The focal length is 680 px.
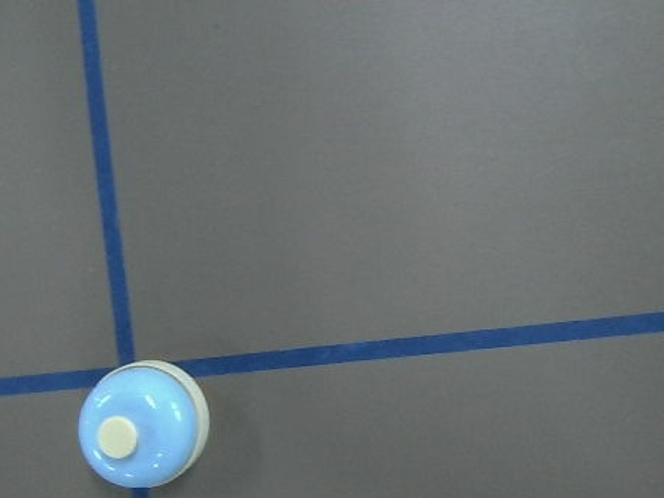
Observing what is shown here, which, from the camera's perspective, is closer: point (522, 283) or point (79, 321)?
point (522, 283)

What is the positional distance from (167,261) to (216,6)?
144mm

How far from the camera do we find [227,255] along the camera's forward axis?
0.37 meters

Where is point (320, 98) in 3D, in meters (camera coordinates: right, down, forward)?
(-0.006, -0.081, 0.367)

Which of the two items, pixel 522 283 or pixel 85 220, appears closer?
pixel 522 283

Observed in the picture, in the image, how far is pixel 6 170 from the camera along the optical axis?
384 millimetres

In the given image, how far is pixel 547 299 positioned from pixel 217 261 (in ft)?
0.57

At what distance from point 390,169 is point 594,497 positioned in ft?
0.64

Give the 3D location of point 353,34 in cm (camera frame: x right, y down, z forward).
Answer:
(1.2, -11.6, 36.8)

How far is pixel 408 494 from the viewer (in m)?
0.35

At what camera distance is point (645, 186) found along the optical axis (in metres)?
0.35

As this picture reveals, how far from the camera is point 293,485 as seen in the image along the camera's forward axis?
1.165ft

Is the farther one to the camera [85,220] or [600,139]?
[85,220]

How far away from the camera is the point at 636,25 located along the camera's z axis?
1.157 feet

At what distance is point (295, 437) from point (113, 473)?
0.09 meters

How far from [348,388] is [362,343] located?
25 mm

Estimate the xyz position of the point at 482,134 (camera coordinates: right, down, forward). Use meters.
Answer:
(0.079, -0.061, 0.357)

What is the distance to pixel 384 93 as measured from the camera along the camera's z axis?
0.36 m

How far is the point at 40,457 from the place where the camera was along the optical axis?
0.37 meters

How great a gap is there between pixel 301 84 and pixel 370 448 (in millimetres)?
198

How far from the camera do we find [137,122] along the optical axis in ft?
1.24
